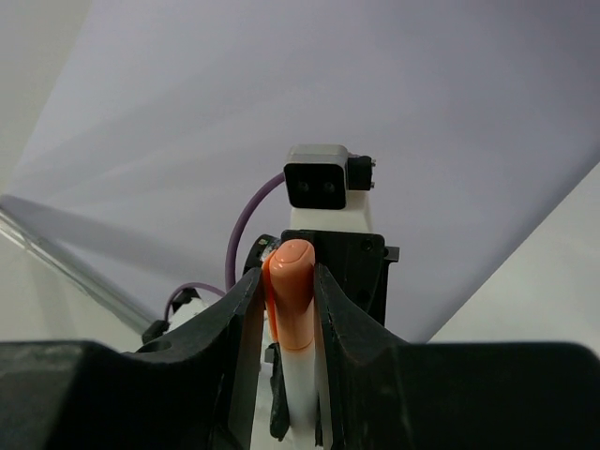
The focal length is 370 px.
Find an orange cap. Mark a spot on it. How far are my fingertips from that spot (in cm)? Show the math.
Where the fingertips would meet: at (288, 275), depth ≈ 14.9 cm
Orange cap: at (288, 269), depth ≈ 13.1 cm
Ahead = object depth - fingertip depth = 13.1 - 14.9 = -1.8 cm
Right of the fingertips ≈ 0.0 cm
Down from the fingertips ≈ -0.5 cm
Total distance = √(ahead² + right² + down²) = √((-1.8)² + 0.0² + (-0.5)²) = 1.9 cm
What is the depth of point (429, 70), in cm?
62.3
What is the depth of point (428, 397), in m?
0.030
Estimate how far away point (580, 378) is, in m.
0.031
